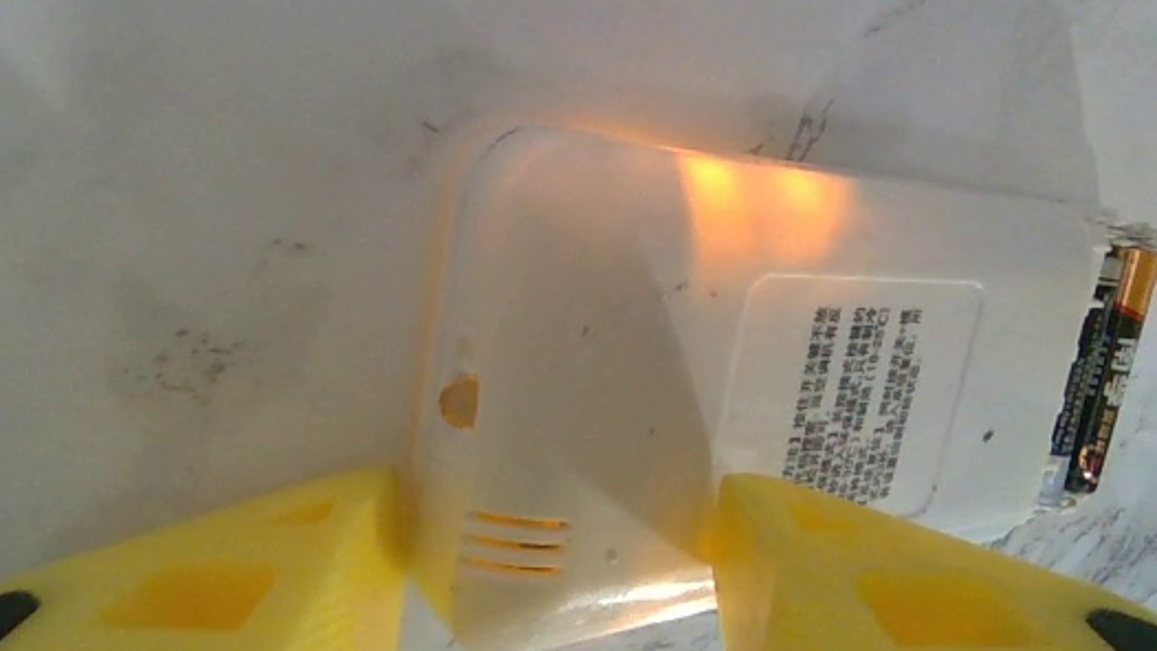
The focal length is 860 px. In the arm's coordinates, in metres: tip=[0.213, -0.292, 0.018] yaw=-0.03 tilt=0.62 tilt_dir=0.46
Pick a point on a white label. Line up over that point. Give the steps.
White label: pixel (850, 366)
Going straight down, the gripper lands at: (564, 515)
Offset right in the image: about 0.032 m
Offset up in the image: about 0.016 m
Image right, in the arm's axes = (cos(yaw), sin(yaw)) = (cos(-0.03), sin(-0.03)) = (1.000, -0.030)
Image up, in the arm's axes = (-sin(yaw), cos(yaw)) = (0.030, 1.000)
Move = offset right * image right + offset up * image up = 0.032 * (1.000, -0.030) + 0.016 * (0.030, 1.000) = (0.032, 0.015) m
New position = tip + move = (0.213, -0.292) + (0.032, 0.015) = (0.245, -0.277) m
Distance to move = sqrt(0.032^2 + 0.015^2) = 0.035 m
Already lined up (within 0.02 m)? 0.035 >= 0.02, so no
